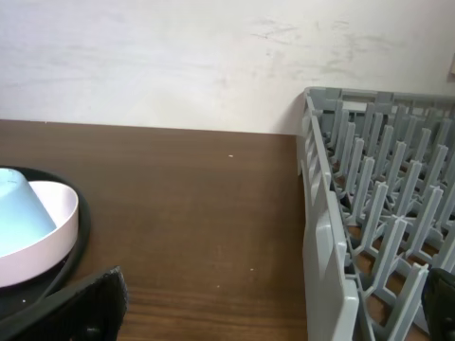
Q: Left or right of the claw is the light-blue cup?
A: Left.
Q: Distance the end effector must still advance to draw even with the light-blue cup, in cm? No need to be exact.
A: Approximately 15 cm.
